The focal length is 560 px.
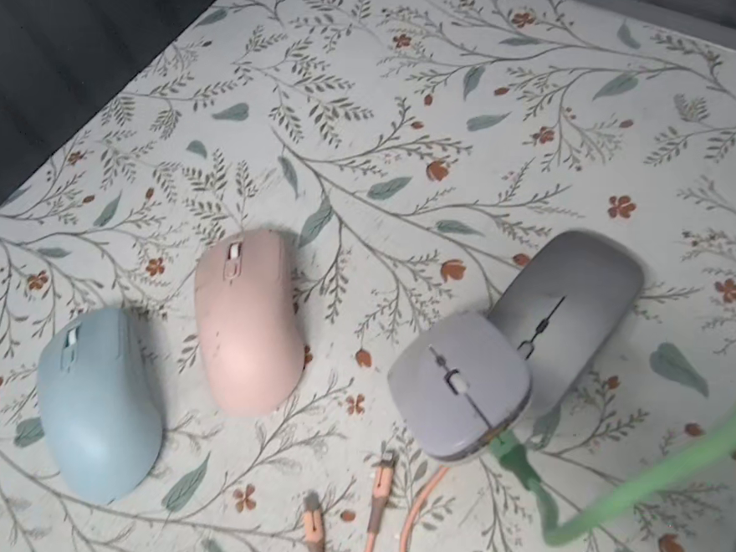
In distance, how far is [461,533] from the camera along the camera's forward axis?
0.894ft

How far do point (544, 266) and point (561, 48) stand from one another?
0.621 ft

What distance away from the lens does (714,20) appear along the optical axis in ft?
1.376

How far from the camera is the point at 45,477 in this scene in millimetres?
328

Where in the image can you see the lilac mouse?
[457,386]

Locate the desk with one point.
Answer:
[466, 73]

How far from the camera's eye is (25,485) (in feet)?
1.074

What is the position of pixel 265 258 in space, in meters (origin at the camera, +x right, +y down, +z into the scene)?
(-0.061, -0.009, 0.338)

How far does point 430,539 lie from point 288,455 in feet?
0.288

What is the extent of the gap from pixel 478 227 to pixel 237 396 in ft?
0.577

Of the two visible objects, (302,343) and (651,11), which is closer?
(302,343)

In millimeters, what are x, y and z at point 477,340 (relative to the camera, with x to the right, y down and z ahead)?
(54, 30, 275)

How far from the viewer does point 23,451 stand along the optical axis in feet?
1.110

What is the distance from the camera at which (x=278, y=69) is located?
18.41 inches

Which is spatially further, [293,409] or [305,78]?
[305,78]

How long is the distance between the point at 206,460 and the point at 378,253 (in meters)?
0.155

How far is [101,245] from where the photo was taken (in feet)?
1.343

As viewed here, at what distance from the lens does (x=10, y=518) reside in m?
0.319
